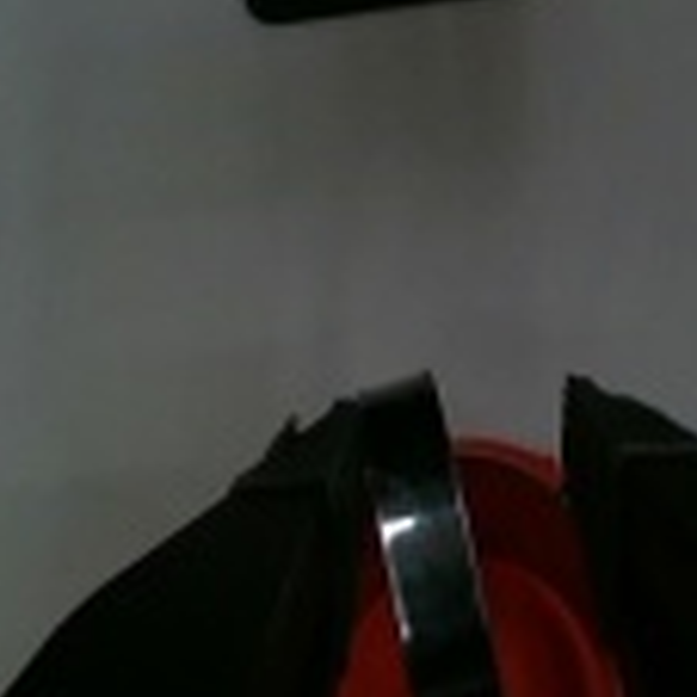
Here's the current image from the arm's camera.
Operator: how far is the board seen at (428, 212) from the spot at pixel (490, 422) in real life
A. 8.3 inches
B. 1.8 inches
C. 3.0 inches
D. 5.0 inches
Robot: B.
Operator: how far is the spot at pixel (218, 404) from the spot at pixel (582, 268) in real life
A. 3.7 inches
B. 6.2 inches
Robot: A.
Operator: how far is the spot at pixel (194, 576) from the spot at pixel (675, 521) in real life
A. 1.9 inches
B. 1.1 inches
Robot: A.
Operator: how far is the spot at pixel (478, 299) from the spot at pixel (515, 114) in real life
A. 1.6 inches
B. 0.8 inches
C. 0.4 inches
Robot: A.
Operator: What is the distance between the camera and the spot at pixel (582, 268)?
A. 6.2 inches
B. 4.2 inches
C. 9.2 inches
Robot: C.
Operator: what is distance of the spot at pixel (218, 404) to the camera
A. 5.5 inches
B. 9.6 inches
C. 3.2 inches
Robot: B.
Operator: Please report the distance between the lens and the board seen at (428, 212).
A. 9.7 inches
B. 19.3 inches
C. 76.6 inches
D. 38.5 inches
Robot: A.
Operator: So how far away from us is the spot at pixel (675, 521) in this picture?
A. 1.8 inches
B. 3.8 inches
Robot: B.
